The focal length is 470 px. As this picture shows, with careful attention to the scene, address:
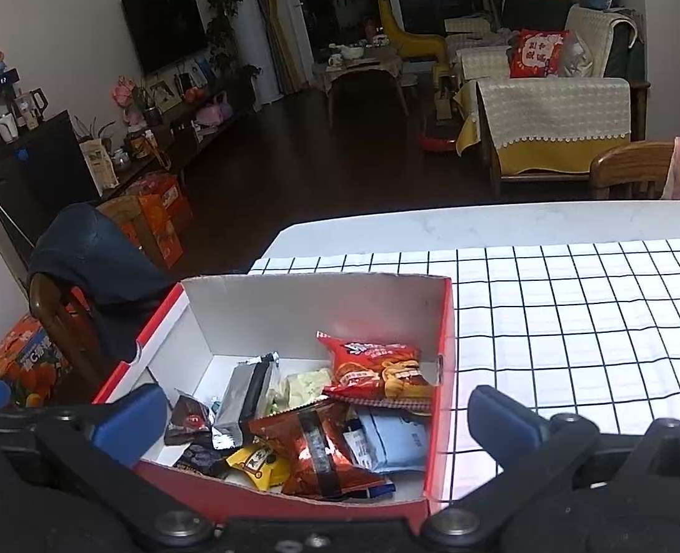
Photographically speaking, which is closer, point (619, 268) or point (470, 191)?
point (619, 268)

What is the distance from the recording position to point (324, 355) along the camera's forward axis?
0.480 m

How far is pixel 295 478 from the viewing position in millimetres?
316

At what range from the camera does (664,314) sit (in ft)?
1.403

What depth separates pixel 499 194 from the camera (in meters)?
2.074

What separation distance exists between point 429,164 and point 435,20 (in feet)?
8.734

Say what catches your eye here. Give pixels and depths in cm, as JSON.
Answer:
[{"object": "dining table", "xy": [609, 305], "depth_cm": 46.0}]

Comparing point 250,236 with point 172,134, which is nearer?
point 250,236

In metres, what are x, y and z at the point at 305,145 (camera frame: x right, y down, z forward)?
(-0.238, -0.930, 3.216)

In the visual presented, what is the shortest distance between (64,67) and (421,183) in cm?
224.1

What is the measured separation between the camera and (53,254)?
787 millimetres

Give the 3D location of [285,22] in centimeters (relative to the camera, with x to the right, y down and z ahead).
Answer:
(-55.1, -266.9, 436.5)

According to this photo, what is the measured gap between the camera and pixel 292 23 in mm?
4401

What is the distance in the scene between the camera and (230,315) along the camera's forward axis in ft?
1.573

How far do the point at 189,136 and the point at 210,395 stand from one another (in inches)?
122.50

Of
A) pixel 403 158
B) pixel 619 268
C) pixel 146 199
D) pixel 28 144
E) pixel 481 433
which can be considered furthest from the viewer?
pixel 403 158

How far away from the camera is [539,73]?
7.090 feet

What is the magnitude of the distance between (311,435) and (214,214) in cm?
241.4
